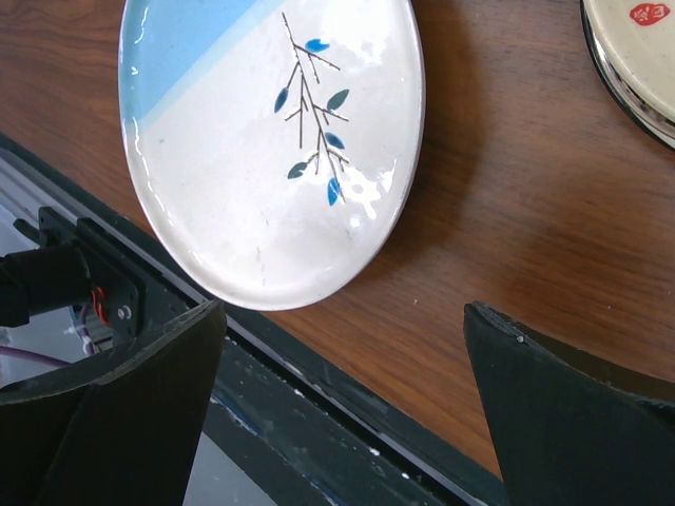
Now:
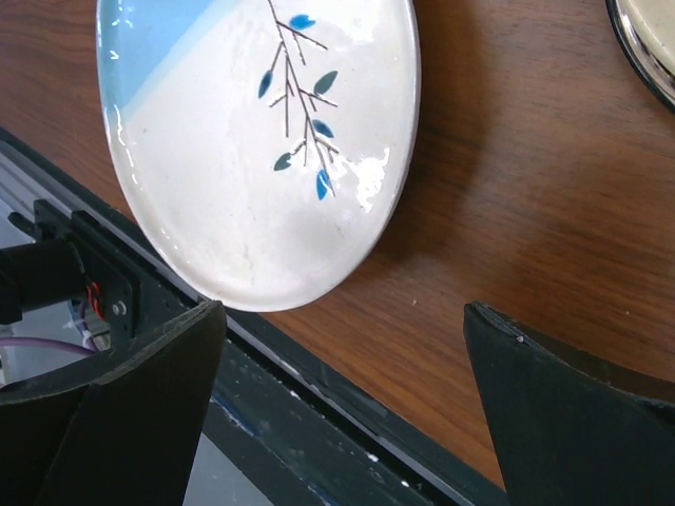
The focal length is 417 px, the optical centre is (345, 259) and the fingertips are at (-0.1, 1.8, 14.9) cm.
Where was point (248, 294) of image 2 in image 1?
[258, 294]
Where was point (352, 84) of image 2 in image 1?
[363, 102]
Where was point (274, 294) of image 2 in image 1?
[284, 294]
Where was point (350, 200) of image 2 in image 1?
[358, 206]
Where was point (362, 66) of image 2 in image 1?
[372, 86]
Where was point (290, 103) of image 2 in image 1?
[304, 118]
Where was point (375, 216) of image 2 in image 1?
[382, 222]
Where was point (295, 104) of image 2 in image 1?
[309, 119]
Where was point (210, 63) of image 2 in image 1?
[229, 80]
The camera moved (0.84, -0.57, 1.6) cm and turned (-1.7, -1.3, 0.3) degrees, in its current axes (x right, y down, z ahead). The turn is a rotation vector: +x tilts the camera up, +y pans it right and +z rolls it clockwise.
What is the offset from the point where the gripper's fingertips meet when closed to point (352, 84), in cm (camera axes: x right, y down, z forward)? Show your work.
Match in image 1: (363, 102)
Lens distortion: small
With the camera's turn undone = (363, 102) rotated by (1.7, 1.3, -0.3) degrees = (372, 87)
Disparity in x = 372 - 352 = 20 px
Pixels from centre = 372 - 345 = 27 px
Depth = (focal length * move right - pixels from centre * move ahead) / disparity = (417 * 0.84 - 27 * 1.6) / 20 = (350.28 - 43.2) / 20 = 307.08 / 20 = 15.4 cm
Right of the camera = (x - centre x) * depth / focal length = (352 - 345) * 15.4 / 417 = 0.3 cm
Down from the camera = (y - centre y) * depth / focal length = (84 - 259) * 15.4 / 417 = -6.5 cm
Offset = (right, down, depth) - fingertips = (0.3, -6.5, 15.4) - (-0.1, 1.8, 14.9) = (0.4, -8.3, 0.5) cm
Would the fingertips close on that exact spot? no
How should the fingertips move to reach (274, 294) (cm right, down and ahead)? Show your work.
Match in image 1: (284, 294)
Lens distortion: small
With the camera's turn undone = (284, 294) rotated by (1.7, 1.3, -0.3) degrees = (294, 282)
Disparity in x = 294 - 274 = 20 px
Pixels from centre = 294 - 345 = -51 px
Depth = (focal length * move right - pixels from centre * move ahead) / disparity = (417 * 0.84 - (-51) * 1.6) / 20 = (350.28 - (-81.6)) / 20 = 431.88 / 20 = 21.6 cm
Right of the camera = (x - centre x) * depth / focal length = (274 - 345) * 21.6 / 417 = -3.7 cm
Down from the camera = (y - centre y) * depth / focal length = (294 - 259) * 21.6 / 417 = 1.8 cm
Offset = (right, down, depth) - fingertips = (-3.7, 1.8, 21.6) - (-0.1, 1.8, 14.9) = (-3.6, 0.0, 6.7) cm
Would the fingertips close on that exact spot? no
